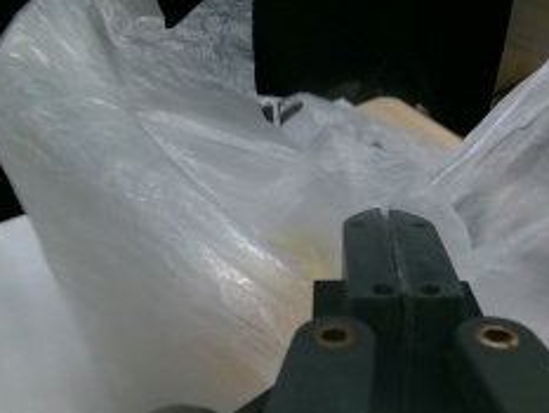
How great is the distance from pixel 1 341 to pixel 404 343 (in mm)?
409

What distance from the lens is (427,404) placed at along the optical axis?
7.6cm

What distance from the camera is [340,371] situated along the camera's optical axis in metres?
0.063

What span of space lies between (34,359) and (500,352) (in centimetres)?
39.5

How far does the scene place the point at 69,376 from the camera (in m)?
0.372

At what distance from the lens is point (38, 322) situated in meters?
0.419

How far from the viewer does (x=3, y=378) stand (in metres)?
0.382

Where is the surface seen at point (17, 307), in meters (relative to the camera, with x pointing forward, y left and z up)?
(0.436, 0.204, -0.082)

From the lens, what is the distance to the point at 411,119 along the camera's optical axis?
603 millimetres

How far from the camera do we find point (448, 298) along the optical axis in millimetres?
76

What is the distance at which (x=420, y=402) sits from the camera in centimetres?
7.6

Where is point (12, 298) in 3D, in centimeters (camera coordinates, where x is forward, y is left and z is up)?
(44.5, 21.2, -7.6)

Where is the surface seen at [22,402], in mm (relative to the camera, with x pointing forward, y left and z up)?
(363, 168, -132)

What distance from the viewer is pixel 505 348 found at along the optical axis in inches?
2.54
